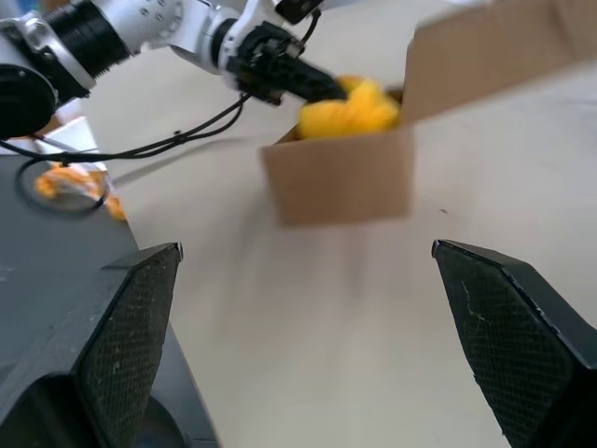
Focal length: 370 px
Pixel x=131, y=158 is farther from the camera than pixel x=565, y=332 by 0.388 m.
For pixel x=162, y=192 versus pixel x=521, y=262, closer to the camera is pixel x=521, y=262.
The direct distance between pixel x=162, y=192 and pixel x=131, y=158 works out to 0.085 m.
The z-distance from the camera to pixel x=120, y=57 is 0.302 m.
